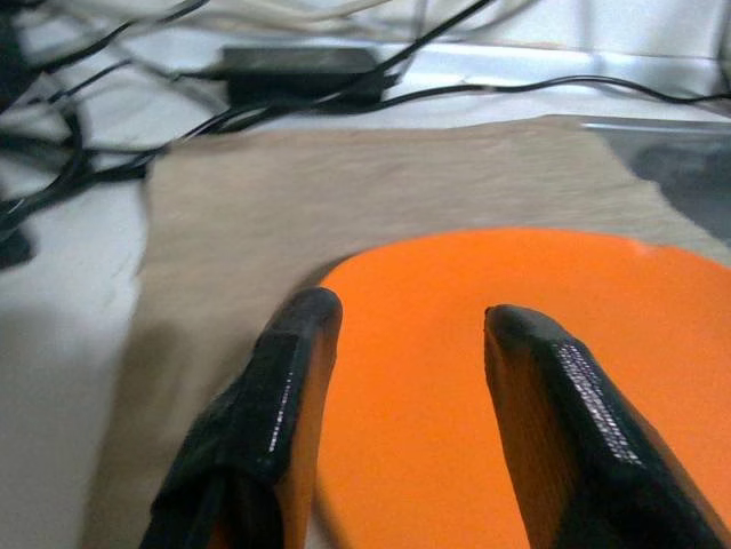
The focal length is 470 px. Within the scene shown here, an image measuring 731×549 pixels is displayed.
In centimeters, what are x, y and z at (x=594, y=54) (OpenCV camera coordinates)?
(23.2, -23.1, 46.0)

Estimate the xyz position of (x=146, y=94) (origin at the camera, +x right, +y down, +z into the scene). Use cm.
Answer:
(-17.0, -14.5, 35.2)

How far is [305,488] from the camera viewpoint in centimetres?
7.0

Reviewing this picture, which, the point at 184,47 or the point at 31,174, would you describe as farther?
the point at 184,47

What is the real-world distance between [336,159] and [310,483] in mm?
270

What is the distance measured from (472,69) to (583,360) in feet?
1.415

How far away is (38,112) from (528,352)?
0.349 m

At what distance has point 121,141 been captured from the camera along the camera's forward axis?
0.307 meters

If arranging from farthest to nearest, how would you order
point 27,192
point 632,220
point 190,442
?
point 632,220, point 27,192, point 190,442

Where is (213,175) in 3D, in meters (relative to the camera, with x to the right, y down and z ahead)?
(-0.094, -0.065, 0.282)

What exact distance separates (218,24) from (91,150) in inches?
6.99

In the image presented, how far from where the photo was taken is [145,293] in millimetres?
214

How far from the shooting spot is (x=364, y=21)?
40.1 centimetres

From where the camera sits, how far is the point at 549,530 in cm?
6.9

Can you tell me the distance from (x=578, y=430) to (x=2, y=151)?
344mm

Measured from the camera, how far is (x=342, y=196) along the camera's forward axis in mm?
286

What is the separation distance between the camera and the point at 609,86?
1.565 ft

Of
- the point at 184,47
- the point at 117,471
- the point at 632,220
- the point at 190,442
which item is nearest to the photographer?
the point at 190,442

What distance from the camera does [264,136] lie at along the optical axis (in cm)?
32.6

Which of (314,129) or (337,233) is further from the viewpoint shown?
(314,129)

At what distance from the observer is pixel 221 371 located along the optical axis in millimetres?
186

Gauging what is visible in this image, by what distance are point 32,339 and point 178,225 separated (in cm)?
8.6

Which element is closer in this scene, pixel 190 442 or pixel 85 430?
pixel 190 442
